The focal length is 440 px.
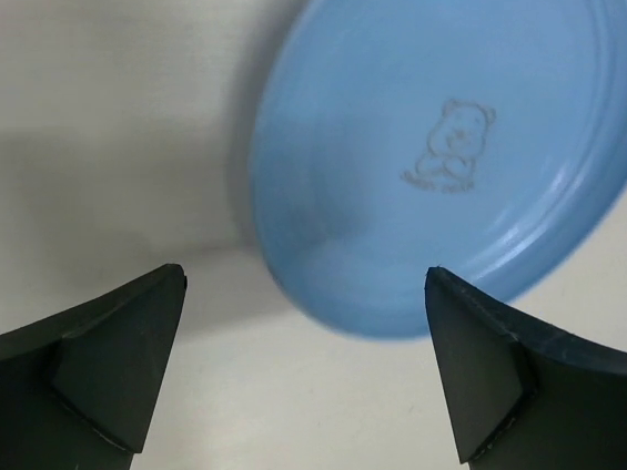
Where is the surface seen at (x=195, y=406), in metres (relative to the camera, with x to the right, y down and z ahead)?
(-0.064, 0.094, 0.240)

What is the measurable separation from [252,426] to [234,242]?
0.14m

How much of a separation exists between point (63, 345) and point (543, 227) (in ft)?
0.78

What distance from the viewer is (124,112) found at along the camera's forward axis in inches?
5.70

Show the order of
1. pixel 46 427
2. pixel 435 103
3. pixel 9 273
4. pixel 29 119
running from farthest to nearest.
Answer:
pixel 435 103
pixel 9 273
pixel 29 119
pixel 46 427

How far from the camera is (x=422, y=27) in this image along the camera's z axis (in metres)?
0.16

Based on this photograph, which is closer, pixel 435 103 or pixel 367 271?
pixel 435 103

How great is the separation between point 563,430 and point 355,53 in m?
0.14

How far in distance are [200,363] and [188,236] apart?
78mm

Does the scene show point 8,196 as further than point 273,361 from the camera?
No

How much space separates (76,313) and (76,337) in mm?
15

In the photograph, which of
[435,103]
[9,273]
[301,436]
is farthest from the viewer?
[301,436]

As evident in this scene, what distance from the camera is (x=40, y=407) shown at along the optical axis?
0.08 meters

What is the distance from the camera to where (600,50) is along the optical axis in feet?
0.63

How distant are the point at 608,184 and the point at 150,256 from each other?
232 mm

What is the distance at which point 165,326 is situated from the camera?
0.14 m

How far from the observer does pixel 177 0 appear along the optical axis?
0.433ft

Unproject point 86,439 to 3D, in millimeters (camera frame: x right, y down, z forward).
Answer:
(-47, 43, 91)

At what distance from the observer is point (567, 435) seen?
6.5 centimetres

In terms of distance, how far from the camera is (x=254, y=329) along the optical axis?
0.730 ft

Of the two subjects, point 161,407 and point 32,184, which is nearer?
point 32,184

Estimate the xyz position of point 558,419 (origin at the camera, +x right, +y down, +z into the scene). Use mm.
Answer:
(38, 28, 67)

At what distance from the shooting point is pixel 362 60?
163 millimetres
